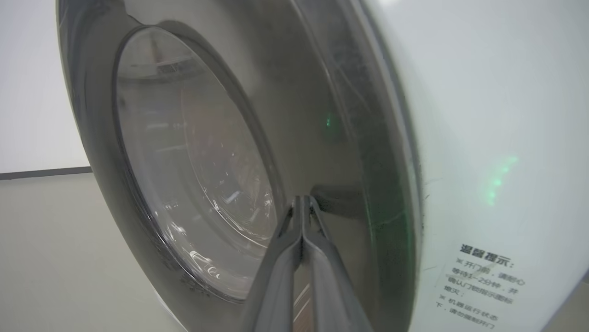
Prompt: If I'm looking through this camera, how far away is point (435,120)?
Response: Around 96 millimeters

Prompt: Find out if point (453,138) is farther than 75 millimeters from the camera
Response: Yep

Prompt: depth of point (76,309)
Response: Around 579 millimeters

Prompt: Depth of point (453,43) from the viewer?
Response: Around 85 millimeters

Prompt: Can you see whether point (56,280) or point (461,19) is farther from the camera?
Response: Point (56,280)

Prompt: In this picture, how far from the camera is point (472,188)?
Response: Around 96 millimeters

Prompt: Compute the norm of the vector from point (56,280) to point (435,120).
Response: Around 1036 millimeters

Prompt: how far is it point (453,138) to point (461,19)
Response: Around 46 millimeters

